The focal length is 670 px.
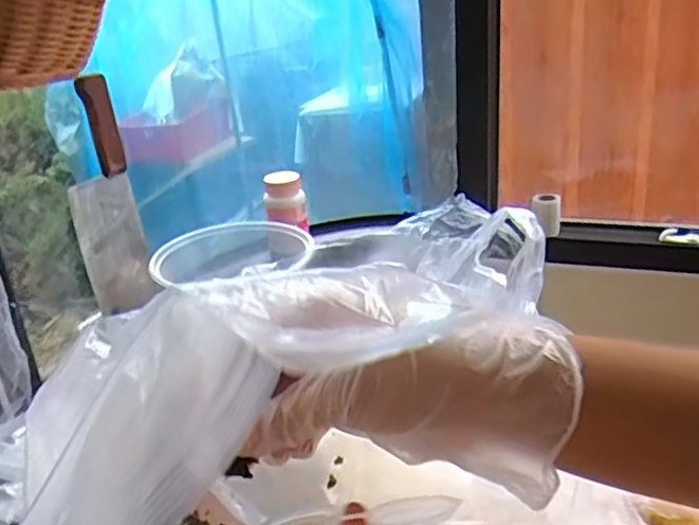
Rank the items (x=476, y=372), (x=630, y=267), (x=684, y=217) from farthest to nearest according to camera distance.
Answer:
(x=684, y=217)
(x=630, y=267)
(x=476, y=372)

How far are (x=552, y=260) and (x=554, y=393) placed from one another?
691 millimetres

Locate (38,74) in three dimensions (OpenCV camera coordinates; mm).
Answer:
(-262, -158, 567)

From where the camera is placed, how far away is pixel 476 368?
10.56 inches

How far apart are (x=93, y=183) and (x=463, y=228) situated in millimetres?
461

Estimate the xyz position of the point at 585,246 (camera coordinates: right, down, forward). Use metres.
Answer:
(0.322, -0.022, 0.920)

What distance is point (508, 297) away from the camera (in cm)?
55.7

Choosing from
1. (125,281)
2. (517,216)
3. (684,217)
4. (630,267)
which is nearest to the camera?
(517,216)

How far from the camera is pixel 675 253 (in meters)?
0.878

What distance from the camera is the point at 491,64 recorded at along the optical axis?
109.6 centimetres

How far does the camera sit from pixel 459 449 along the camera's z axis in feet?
0.911

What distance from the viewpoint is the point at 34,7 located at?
52.3cm

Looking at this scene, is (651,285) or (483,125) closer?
(651,285)

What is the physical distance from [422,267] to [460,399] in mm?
323

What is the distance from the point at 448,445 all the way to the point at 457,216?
632mm

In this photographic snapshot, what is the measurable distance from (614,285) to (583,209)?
2.290 feet

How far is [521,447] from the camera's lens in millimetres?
276

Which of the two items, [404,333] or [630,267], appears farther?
[630,267]

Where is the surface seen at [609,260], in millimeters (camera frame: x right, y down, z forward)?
(352, -2, 910)

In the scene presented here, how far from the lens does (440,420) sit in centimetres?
27.5

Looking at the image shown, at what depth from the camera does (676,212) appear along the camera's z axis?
1619mm

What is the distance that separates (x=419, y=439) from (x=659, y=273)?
2.382 feet

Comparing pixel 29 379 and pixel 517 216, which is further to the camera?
pixel 29 379
